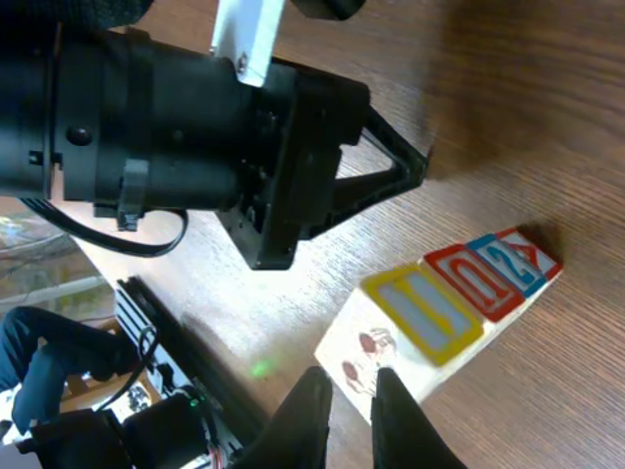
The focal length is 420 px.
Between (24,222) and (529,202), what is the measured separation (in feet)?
8.335

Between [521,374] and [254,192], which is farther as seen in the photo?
[521,374]

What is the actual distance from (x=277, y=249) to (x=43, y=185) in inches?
2.77

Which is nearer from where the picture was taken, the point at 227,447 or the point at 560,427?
the point at 560,427

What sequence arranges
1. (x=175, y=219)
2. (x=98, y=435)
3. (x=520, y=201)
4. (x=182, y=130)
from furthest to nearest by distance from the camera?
(x=175, y=219), (x=98, y=435), (x=520, y=201), (x=182, y=130)

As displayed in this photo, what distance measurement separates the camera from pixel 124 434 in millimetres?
360

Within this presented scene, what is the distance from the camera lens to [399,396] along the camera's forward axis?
7.6cm

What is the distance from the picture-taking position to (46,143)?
0.122 m

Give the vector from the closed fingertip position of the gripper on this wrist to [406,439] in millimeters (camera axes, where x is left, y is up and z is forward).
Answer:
(-6, 4, -33)

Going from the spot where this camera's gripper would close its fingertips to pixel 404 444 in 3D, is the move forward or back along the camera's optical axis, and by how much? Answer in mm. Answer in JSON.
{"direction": "back", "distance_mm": 34}

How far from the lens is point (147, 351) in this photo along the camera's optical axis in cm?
46.3

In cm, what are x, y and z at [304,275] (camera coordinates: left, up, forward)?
(0.5, -2.9, 30.7)

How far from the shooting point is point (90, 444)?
0.331 m

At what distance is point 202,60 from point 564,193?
15.5 cm

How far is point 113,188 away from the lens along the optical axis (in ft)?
0.446

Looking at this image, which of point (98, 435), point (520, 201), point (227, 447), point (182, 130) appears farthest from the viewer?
point (227, 447)

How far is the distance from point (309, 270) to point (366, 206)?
117 millimetres

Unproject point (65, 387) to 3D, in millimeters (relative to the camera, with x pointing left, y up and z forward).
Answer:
(825, -514, 1483)

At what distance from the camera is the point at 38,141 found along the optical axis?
12.0 cm

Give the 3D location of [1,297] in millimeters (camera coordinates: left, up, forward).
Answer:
(1333, -272, 1926)

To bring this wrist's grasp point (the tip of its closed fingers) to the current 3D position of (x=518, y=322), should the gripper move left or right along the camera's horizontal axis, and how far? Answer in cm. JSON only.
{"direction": "right", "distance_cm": 9.4}

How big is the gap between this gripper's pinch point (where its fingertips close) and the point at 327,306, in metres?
0.202

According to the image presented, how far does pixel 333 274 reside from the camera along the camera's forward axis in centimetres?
28.6

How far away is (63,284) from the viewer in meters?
2.136

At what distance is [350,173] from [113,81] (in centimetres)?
15.5

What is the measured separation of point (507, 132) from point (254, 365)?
287mm
